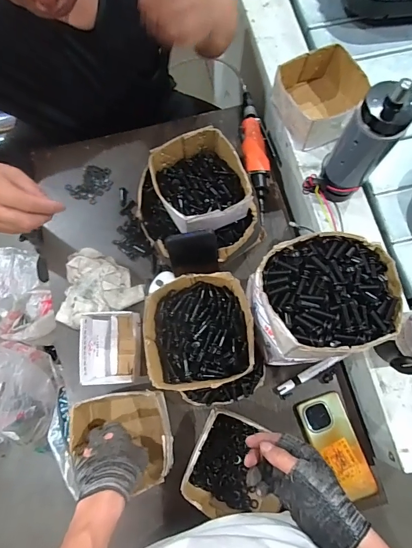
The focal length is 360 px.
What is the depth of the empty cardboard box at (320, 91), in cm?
66.4
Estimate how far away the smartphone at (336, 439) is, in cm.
59.2
